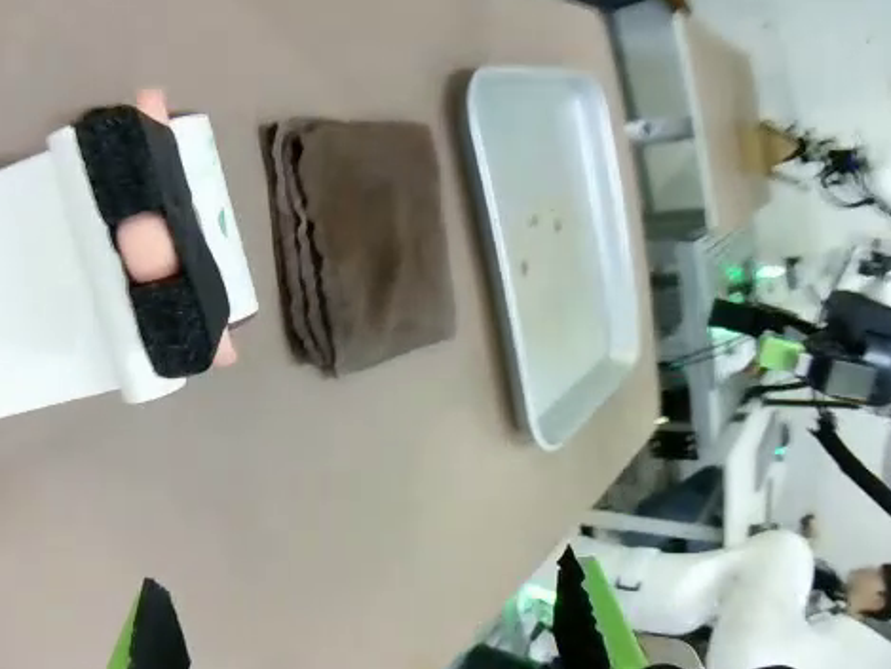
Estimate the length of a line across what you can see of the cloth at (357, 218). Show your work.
Actual size ≈ 16.7 cm
Edges: (346, 123), (374, 363)
Apparent size = √((374 − 346)² + (363 − 123)²) = 242 px
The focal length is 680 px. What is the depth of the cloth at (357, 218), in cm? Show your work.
Distance from the camera = focal length × actual size ÷ apparent size = 680 × 16.7 ÷ 242 = 46.9 cm
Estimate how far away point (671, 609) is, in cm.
82.1
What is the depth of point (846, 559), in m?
3.202
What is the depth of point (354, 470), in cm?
47.6
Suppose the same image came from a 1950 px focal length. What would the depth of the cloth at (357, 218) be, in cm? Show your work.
Distance from the camera = focal length × actual size ÷ apparent size = 1950 × 16.7 ÷ 242 = 134.6 cm
